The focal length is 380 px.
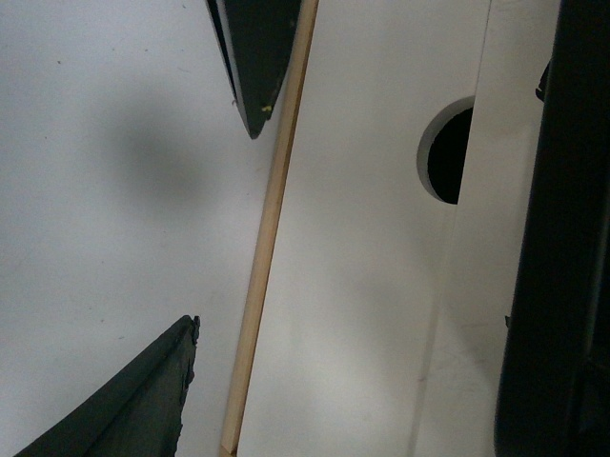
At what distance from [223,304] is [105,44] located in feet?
0.46

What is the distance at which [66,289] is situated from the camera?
0.17 m

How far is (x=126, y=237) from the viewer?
182 mm

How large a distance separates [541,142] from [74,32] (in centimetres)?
18.5

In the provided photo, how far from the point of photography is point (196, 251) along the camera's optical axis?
203 millimetres

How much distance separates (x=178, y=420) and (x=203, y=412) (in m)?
0.14

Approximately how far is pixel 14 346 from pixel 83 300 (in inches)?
1.19

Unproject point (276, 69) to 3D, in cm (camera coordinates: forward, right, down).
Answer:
(8.4, -0.6, -3.6)

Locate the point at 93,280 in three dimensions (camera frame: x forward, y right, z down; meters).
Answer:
(0.175, -0.098, 0.022)

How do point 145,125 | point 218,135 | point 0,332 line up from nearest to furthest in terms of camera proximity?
point 0,332 < point 145,125 < point 218,135

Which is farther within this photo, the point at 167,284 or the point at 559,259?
the point at 167,284

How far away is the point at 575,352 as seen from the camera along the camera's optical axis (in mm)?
70

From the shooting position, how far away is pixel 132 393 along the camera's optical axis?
0.237ft

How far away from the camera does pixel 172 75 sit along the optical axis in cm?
18.8

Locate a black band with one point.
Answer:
(562, 238)

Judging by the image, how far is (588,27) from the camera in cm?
6.9

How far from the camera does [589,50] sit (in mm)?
69
